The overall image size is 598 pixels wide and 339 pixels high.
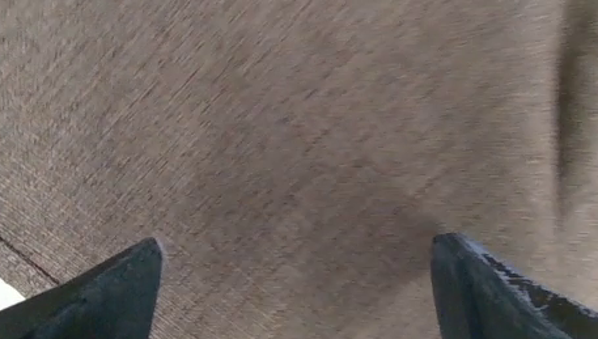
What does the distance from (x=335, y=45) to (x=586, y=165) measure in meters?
0.088

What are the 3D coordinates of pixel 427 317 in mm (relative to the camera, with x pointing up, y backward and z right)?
(-47, -180, 41)

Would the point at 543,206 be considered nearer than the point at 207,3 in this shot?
No

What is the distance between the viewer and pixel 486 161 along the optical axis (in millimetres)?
167

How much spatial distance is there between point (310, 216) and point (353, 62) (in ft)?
0.153

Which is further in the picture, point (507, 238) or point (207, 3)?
point (507, 238)

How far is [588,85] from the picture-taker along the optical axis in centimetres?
16.4

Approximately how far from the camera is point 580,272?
0.594ft

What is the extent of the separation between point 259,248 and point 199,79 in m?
0.052

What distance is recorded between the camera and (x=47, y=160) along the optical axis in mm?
155

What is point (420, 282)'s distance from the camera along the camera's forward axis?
17.6 centimetres

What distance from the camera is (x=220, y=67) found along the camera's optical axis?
153 millimetres

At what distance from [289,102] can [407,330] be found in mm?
83

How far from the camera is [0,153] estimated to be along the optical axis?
15.4 cm

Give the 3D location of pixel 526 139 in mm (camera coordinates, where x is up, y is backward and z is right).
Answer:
(9, -166, 69)

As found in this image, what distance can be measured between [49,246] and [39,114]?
37 millimetres

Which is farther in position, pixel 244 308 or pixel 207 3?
pixel 244 308

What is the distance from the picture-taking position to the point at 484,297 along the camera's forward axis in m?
0.123

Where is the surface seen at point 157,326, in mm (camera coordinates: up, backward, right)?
(-47, -171, -42)

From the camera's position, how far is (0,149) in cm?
15.3

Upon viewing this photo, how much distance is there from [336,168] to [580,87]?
78 mm
